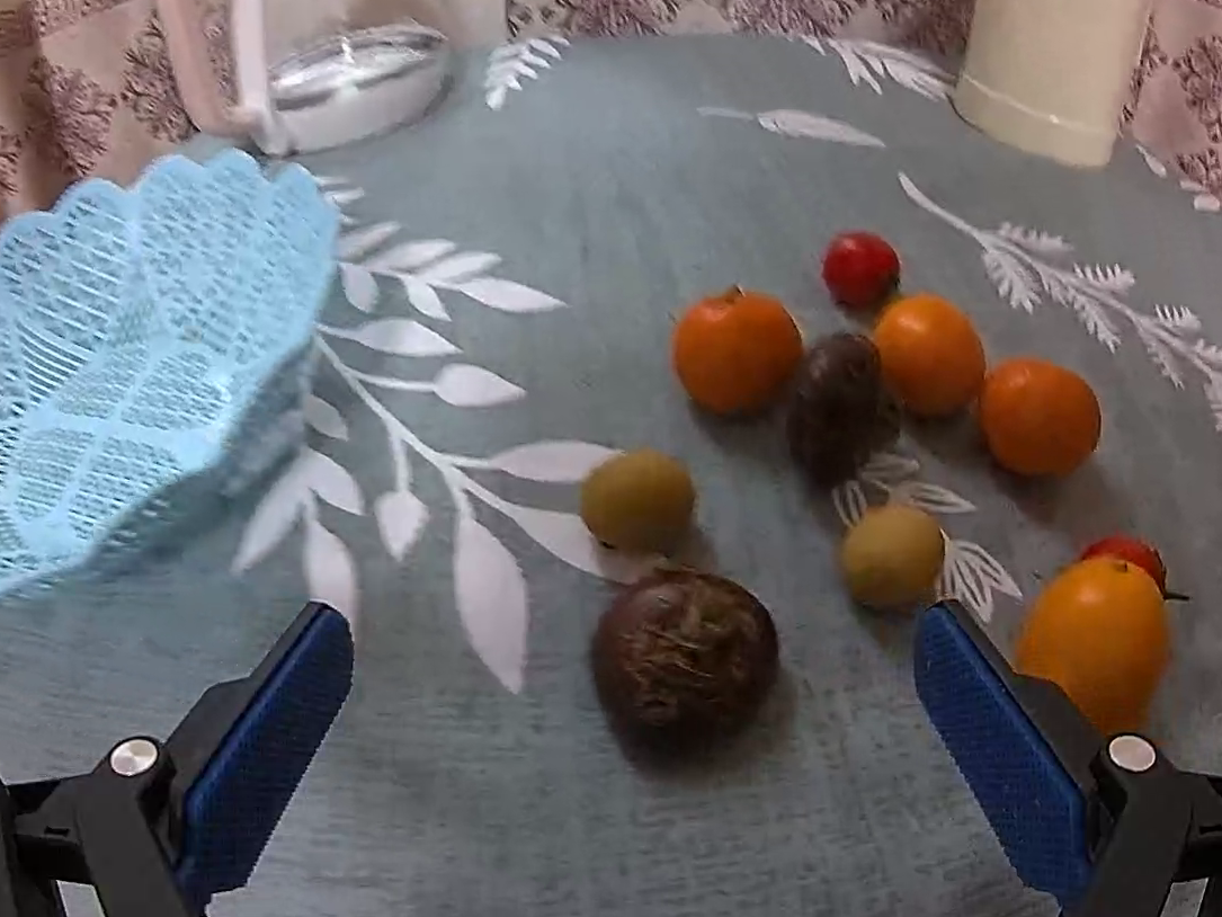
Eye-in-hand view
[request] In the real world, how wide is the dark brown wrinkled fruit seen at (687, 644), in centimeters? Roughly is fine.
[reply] 4 centimeters
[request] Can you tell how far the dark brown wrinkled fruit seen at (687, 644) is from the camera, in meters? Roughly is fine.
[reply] 0.14 meters
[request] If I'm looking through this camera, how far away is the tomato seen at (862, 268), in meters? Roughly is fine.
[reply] 0.24 meters
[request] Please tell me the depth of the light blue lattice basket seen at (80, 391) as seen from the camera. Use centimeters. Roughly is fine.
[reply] 22 centimeters
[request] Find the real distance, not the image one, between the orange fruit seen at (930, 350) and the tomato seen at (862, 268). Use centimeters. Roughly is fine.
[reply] 6 centimeters
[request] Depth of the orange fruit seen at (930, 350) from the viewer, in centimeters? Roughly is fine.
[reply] 19 centimeters
